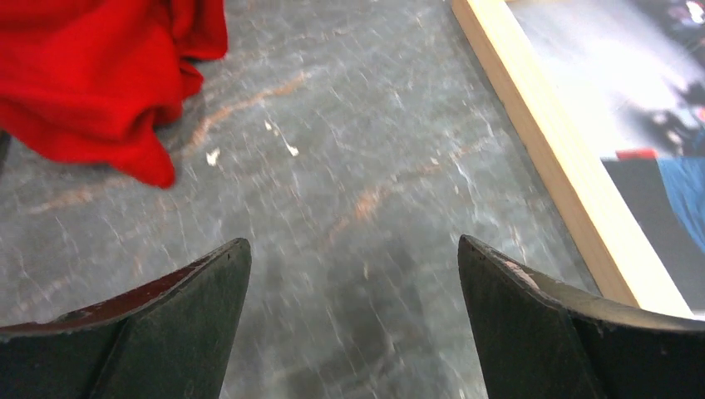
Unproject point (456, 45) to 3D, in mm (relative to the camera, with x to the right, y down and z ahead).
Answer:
(72, -113, 260)

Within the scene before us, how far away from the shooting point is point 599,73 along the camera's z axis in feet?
0.779

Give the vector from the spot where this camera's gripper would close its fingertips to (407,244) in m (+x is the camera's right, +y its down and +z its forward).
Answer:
(0.029, 0.005, 0.044)

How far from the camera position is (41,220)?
195 millimetres

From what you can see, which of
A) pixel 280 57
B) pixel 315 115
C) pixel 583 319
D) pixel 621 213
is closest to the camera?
pixel 583 319

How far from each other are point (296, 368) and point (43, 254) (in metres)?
0.147

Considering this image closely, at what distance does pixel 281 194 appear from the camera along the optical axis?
205 millimetres

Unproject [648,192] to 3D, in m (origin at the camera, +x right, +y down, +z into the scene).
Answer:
(0.165, -0.005, 0.203)

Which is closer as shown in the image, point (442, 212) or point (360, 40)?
point (442, 212)

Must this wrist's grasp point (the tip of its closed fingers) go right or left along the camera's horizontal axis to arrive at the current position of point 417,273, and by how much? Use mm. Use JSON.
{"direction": "right", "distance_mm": 33}

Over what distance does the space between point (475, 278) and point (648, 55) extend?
9.29 inches

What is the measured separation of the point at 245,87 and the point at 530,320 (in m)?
0.218

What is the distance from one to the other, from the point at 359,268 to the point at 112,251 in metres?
0.131

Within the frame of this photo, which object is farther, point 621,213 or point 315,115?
point 315,115

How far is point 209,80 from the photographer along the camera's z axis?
24.1cm

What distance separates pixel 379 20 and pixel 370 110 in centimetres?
8.7

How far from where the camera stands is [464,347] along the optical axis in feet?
0.560

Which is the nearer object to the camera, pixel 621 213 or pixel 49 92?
pixel 49 92

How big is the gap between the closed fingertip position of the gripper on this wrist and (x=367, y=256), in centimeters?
4.2

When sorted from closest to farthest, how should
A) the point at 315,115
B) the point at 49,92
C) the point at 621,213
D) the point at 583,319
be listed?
the point at 583,319
the point at 49,92
the point at 621,213
the point at 315,115

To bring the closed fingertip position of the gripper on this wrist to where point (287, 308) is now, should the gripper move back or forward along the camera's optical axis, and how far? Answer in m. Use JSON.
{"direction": "forward", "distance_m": 0.028}

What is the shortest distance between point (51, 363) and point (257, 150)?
0.175 m

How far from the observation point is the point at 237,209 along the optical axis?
0.201 meters

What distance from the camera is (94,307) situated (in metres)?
0.080

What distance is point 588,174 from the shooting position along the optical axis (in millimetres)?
193

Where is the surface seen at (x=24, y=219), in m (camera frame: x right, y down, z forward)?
(-0.183, 0.010, 0.196)

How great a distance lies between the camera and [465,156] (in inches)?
8.58
